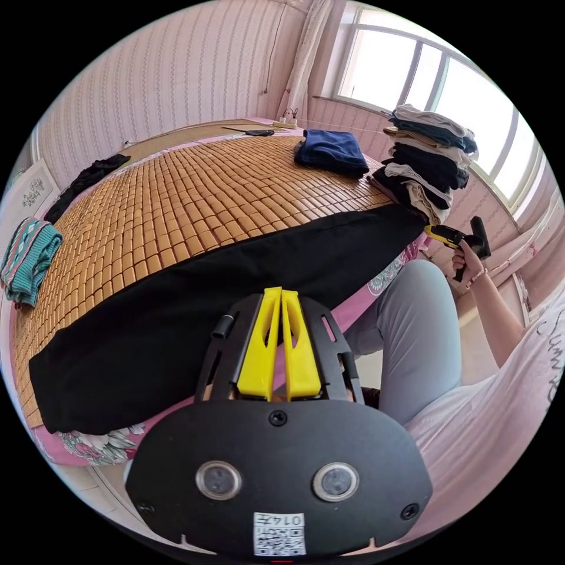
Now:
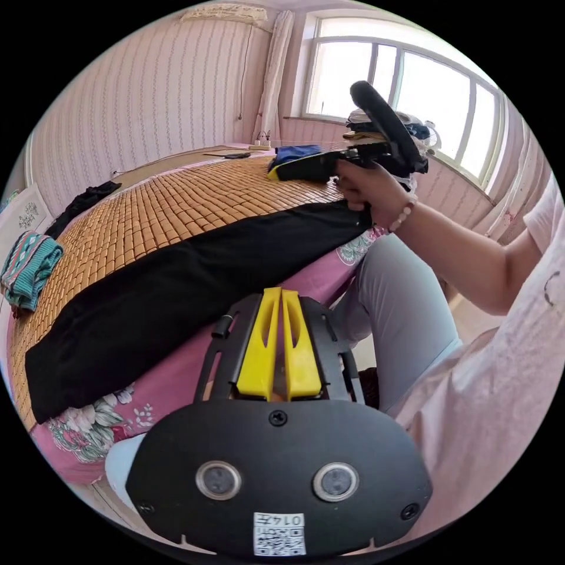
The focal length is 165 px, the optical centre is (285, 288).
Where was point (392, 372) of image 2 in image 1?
[393, 407]
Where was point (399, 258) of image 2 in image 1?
[429, 293]
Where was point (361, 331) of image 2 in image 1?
[370, 348]
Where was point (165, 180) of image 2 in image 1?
[176, 156]
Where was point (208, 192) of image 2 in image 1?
[223, 178]
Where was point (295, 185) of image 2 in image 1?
[323, 179]
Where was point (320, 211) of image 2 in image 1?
[355, 224]
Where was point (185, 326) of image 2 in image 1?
[196, 381]
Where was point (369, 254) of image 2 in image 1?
[398, 279]
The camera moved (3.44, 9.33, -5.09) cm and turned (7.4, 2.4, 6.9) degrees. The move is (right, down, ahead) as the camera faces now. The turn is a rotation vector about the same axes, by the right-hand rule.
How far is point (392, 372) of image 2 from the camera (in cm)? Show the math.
Same point in image 1: (393, 407)
Lens distortion: too large to triangulate
Depth ≈ 31.7 cm
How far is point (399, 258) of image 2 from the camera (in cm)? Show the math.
Same point in image 1: (429, 293)
Lens distortion: too large to triangulate
Depth ≈ 37.6 cm
